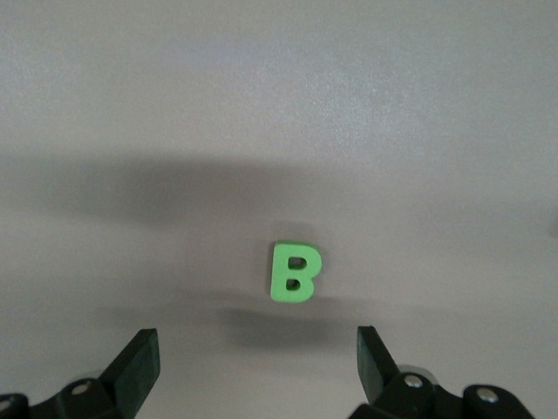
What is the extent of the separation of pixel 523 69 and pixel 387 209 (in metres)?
0.09

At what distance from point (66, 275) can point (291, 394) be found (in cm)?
14.1

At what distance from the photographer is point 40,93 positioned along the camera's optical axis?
0.16 metres

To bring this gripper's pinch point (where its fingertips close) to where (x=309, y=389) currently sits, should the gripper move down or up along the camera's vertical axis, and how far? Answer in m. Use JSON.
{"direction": "down", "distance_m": 0.044}

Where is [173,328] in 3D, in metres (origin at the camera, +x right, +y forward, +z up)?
(-0.059, 0.185, -0.065)

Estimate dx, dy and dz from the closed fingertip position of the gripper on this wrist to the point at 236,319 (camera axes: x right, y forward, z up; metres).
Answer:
(-0.013, 0.022, 0.000)

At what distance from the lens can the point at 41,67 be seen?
158 millimetres

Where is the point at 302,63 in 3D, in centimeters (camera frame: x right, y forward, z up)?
(1.1, 16.0, 7.0)

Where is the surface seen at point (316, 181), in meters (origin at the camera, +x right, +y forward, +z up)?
(0.018, 0.172, 0.015)

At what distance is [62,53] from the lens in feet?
0.51

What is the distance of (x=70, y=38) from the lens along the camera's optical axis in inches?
6.13

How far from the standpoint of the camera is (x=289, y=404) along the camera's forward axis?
0.20m

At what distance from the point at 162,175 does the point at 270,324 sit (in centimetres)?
9.8

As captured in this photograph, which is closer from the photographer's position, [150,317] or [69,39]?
[69,39]

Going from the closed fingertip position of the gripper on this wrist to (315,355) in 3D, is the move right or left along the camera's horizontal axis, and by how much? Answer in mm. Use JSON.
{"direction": "right", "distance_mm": 30}

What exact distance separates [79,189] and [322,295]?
137 mm

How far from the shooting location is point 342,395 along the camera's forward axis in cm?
19.5

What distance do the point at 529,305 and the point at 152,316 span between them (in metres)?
0.21

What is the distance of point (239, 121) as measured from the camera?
0.17 m

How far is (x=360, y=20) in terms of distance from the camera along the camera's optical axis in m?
0.16

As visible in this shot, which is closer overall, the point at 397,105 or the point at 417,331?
the point at 397,105

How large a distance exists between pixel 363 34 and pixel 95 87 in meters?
0.13

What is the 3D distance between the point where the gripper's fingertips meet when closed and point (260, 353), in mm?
33

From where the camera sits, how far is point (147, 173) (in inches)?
6.63
